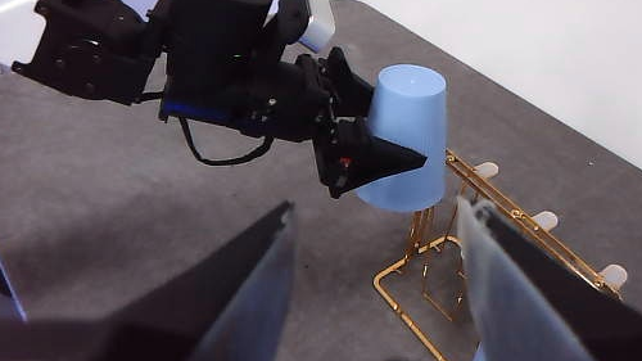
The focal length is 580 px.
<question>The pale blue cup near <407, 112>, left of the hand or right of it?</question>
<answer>right</answer>
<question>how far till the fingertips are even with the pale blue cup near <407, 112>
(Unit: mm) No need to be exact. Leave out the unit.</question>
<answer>289</answer>
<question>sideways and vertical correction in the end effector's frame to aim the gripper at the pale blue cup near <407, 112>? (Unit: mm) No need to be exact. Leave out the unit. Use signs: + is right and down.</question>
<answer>13, 87</answer>
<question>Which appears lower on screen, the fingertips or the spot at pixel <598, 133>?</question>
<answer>the fingertips</answer>
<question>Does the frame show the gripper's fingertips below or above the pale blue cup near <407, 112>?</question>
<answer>below</answer>
